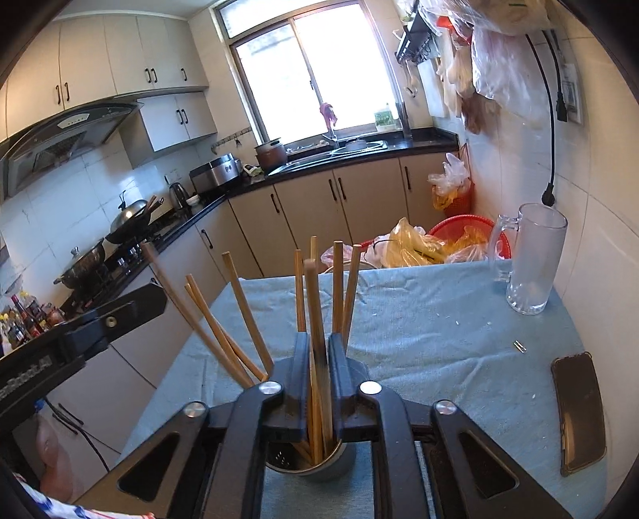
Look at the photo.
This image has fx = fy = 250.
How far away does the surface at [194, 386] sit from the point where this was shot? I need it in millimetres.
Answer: 344
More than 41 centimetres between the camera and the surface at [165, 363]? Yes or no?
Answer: yes
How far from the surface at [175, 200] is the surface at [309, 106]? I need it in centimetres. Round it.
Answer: 125
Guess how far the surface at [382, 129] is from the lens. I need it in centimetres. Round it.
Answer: 149
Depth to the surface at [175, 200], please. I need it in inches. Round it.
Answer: 61
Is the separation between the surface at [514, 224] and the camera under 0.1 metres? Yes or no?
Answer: no
